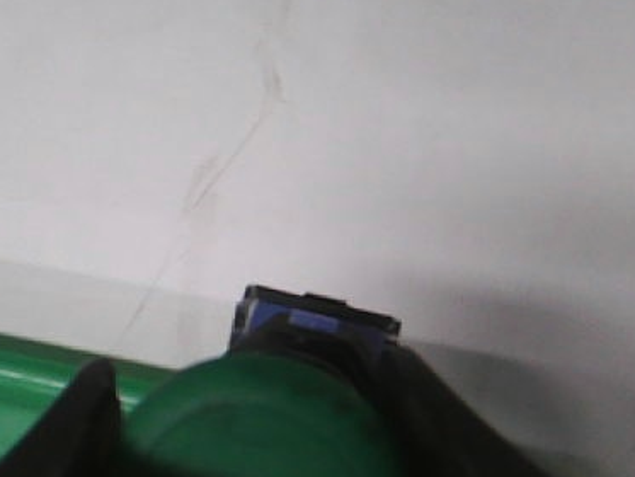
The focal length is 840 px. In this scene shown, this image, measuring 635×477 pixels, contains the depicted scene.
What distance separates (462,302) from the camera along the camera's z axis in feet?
0.874

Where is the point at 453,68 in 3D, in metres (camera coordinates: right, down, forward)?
(0.043, -0.054, 0.269)

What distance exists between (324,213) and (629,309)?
9.5 centimetres

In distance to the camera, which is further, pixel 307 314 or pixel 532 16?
pixel 532 16

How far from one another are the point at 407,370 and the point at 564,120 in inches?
7.06

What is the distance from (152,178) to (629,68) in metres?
0.153

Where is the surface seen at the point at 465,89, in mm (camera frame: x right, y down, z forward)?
(46, -47, 268)

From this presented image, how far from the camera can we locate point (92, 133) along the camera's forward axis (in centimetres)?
27.6

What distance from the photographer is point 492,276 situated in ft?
0.873

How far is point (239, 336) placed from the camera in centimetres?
12.3

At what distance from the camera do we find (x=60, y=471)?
3.26 inches

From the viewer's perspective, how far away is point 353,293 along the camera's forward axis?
0.268 metres

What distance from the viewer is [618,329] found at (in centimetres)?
26.3

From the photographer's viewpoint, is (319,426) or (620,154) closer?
(319,426)

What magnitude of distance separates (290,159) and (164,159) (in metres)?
0.042

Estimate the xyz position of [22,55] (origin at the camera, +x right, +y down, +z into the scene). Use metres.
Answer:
(-0.101, -0.063, 0.279)

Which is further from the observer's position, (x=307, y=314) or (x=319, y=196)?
(x=319, y=196)

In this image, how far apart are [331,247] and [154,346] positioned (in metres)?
0.066

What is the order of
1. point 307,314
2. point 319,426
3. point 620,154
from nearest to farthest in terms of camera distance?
point 319,426
point 307,314
point 620,154

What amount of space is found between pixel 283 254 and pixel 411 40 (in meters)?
0.080

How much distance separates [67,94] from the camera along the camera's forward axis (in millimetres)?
278

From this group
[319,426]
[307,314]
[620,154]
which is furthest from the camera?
[620,154]

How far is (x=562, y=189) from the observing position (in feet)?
0.871
